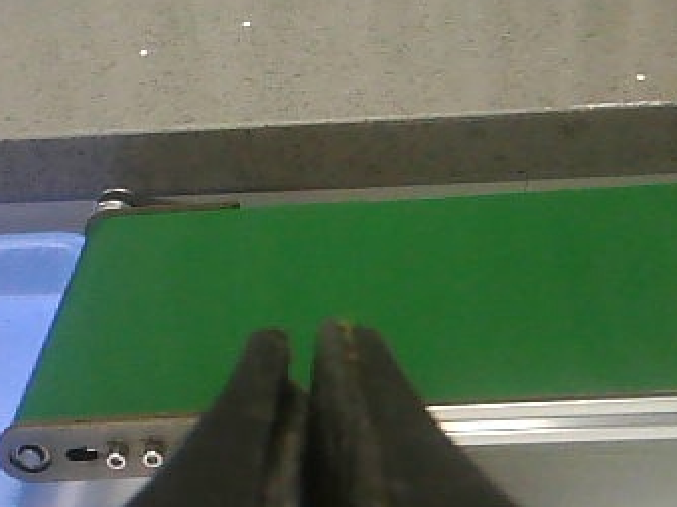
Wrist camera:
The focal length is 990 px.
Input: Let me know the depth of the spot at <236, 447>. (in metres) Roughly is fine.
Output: 0.09 metres
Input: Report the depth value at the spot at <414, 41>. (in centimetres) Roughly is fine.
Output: 62 centimetres
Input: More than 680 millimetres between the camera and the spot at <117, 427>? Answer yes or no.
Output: no
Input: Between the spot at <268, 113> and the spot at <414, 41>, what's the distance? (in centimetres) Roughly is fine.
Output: 13 centimetres
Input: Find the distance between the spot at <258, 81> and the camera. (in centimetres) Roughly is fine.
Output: 58 centimetres
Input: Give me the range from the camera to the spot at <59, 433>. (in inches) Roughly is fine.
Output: 15 inches
